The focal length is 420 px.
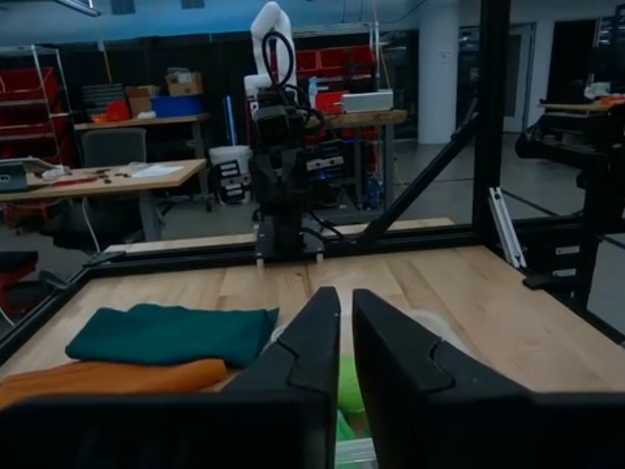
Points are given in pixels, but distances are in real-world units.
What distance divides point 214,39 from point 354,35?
1.443 m

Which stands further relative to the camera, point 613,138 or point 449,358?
point 613,138

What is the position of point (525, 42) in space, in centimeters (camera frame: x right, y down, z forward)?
(243.2, -219.5, 482.3)

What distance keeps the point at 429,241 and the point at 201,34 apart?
428.0cm

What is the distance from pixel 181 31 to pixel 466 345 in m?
4.726

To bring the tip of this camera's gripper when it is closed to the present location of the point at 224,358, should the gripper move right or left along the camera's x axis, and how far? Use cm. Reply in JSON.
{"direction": "left", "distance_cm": 10.7}

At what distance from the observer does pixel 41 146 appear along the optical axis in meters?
3.805

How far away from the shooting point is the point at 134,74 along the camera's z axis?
4.292 meters

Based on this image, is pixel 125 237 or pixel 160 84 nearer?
pixel 125 237

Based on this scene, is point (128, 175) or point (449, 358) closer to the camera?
point (449, 358)

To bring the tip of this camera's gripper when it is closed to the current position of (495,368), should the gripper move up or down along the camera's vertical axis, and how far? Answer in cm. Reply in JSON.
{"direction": "down", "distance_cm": 12.2}

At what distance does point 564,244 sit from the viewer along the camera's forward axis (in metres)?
0.777

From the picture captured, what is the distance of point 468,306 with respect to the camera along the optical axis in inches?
22.70

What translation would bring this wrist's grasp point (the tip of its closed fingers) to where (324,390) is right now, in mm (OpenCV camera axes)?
(-7, 3, -48)

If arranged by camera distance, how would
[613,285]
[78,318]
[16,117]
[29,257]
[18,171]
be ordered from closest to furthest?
[78,318] < [18,171] < [613,285] < [29,257] < [16,117]

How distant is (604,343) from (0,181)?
2.551 meters

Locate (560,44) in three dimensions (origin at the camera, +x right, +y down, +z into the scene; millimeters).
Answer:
(2811, -2147, 4783)

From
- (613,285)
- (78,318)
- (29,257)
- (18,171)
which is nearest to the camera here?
(78,318)

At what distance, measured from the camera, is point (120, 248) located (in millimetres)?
884

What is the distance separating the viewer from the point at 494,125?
0.717 meters

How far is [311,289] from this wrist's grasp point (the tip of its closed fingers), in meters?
0.554

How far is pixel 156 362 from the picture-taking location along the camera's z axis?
477mm

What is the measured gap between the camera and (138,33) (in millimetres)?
4340

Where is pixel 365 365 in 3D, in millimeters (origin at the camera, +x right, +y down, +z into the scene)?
(11, 28, 91)

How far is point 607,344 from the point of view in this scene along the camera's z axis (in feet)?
1.543

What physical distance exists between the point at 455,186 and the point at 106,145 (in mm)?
2910

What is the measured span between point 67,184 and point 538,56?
197.44 inches
